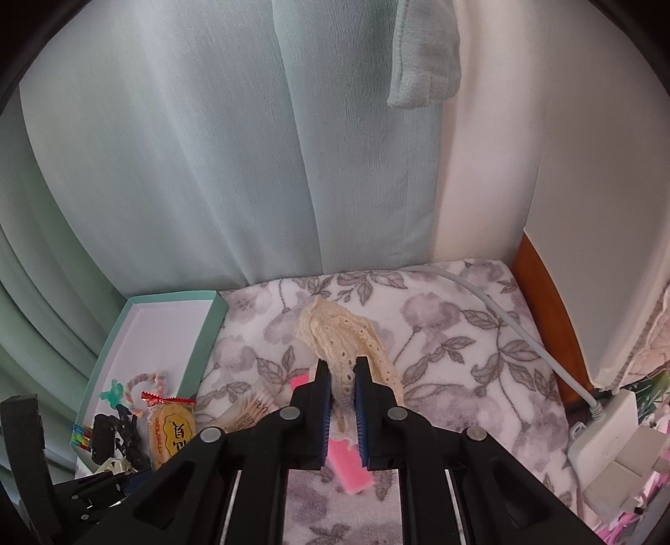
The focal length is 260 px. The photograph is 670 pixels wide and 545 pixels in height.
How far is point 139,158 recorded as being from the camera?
17.1cm

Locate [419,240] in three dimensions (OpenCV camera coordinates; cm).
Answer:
(9.1, -6.2, 27.7)

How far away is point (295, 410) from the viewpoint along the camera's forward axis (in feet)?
0.253

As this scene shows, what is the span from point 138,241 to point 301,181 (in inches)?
9.15

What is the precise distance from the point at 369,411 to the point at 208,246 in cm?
27.4

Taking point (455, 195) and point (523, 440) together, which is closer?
point (523, 440)

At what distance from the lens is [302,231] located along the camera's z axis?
10.36 inches

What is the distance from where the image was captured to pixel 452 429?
17.5 cm

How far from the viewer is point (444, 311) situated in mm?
251

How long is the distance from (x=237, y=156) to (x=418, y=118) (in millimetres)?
154

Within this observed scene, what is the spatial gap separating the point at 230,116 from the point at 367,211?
0.505 feet

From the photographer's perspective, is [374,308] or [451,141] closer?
[451,141]

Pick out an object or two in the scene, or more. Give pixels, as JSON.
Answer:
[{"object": "pink hair roller", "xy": [350, 466]}, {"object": "cream lace scrunchie", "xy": [340, 336]}, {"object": "power strip", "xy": [607, 439]}, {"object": "white cable", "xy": [514, 331]}]

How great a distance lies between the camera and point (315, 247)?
0.283 meters

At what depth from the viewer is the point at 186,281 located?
0.322m

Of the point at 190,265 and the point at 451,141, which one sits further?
the point at 190,265

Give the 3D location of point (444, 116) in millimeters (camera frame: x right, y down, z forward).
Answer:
(98, -166, 183)

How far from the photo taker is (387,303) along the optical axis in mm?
273
